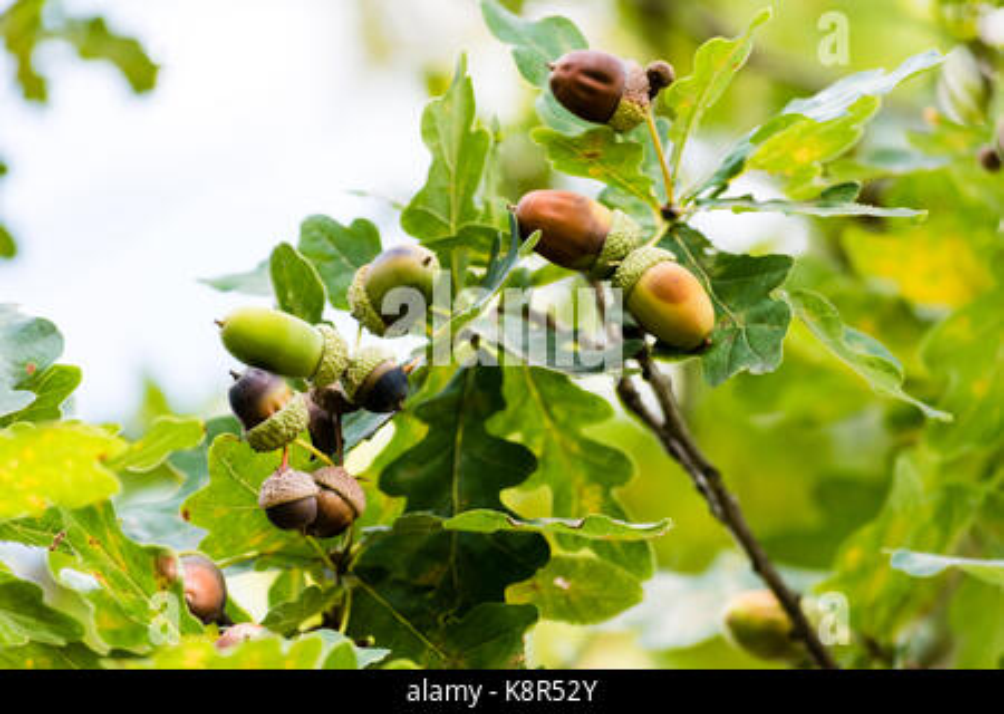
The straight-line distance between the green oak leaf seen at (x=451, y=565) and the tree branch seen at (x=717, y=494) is 3.2 in.
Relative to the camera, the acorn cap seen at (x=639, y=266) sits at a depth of 16.7 in.
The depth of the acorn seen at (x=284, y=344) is 15.8 in.
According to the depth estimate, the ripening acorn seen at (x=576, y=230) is 16.6 in from the camera.
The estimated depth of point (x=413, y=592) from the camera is 17.1 in.
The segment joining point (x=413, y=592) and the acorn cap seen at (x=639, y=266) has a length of 3.5 in.
